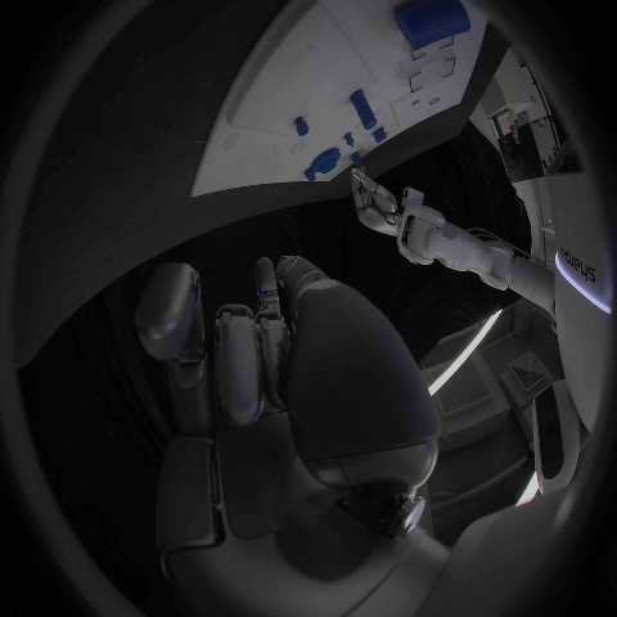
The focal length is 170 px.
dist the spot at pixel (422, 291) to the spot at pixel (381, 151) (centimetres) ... 84.5
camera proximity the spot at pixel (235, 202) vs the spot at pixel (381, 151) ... spot at pixel (235, 202)
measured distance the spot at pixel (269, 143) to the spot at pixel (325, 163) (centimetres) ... 15.3
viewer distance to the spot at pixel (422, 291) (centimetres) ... 96.7
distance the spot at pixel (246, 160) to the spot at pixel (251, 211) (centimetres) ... 20.4
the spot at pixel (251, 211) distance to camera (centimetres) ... 38.3
